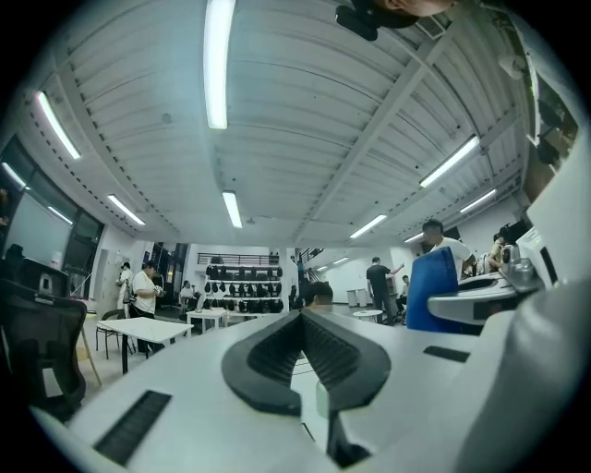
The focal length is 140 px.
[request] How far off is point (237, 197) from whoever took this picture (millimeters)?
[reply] 2472 millimeters
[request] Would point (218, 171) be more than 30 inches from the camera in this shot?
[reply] Yep
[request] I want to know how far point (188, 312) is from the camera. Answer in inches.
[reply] 71 inches
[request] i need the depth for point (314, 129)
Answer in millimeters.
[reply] 1400 millimeters
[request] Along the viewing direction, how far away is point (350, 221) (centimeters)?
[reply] 353 centimeters
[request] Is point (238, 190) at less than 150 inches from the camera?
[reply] Yep
